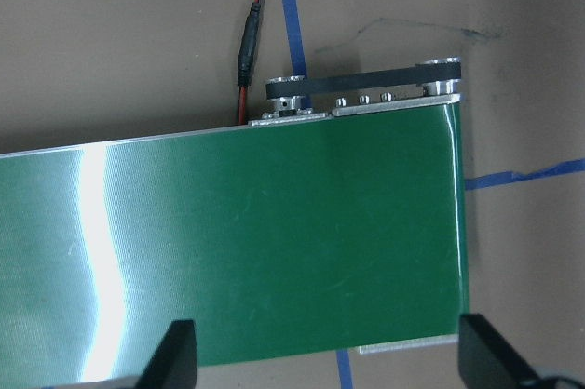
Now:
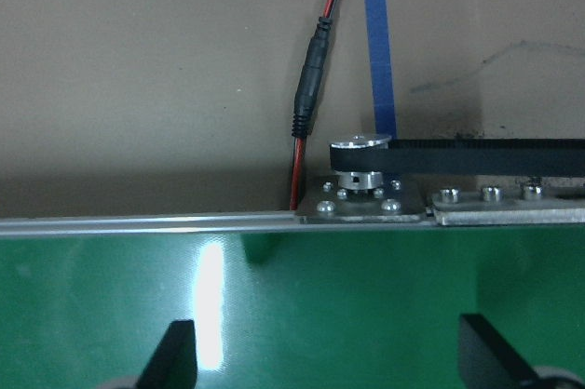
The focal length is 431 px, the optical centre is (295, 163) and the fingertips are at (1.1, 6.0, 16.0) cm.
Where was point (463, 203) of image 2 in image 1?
[348, 105]
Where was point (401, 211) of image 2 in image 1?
[313, 112]
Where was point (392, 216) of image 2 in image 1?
[308, 115]
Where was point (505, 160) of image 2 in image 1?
[370, 78]
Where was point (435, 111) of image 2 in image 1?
[331, 64]
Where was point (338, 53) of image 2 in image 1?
[265, 28]
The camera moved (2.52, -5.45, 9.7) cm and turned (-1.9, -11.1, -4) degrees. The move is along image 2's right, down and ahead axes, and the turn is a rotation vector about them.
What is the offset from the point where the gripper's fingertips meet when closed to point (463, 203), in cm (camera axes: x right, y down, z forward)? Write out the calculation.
Same point in image 1: (348, 105)
Lens distortion: small
With the camera's turn undone = (348, 105) rotated by (1.9, 11.1, 4) degrees = (441, 94)
Disparity in y = 94 - 203 = -109 px
Pixels from centre = 94 - 163 = -69 px
Depth = (focal length * move down - pixels from centre * move ahead) / disparity = (431 * (-5.45) - (-69) * 9.7) / (-109) = (-2348.95 - (-669.3)) / (-109) = -1679.65 / (-109) = 15.4 cm
Right of the camera = (x - centre x) * depth / focal length = (463 - 295) * 15.4 / 431 = 6.0 cm
Down from the camera = (y - centre y) * depth / focal length = (203 - 163) * 15.4 / 431 = 1.4 cm
Offset = (right, down, depth) - fingertips = (6.0, 1.4, 15.4) - (1.1, 6.0, 16.0) = (4.9, -4.6, -0.6) cm
Is that point where the fingertips would close? no
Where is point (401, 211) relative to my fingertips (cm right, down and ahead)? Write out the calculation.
Same point in image 1: (313, 112)
Lens distortion: small
With the camera's turn undone = (313, 112) rotated by (1.9, 11.1, 4) degrees = (403, 100)
Disparity in y = 100 - 211 = -111 px
Pixels from centre = 100 - 163 = -63 px
Depth = (focal length * move down - pixels from centre * move ahead) / disparity = (431 * (-5.45) - (-63) * 9.7) / (-111) = (-2348.95 - (-611.1)) / (-111) = -1737.85 / (-111) = 15.7 cm
Right of the camera = (x - centre x) * depth / focal length = (401 - 295) * 15.7 / 431 = 3.9 cm
Down from the camera = (y - centre y) * depth / focal length = (211 - 163) * 15.7 / 431 = 1.7 cm
Offset = (right, down, depth) - fingertips = (3.9, 1.7, 15.7) - (1.1, 6.0, 16.0) = (2.8, -4.3, -0.3) cm
Is that point where the fingertips would close? no
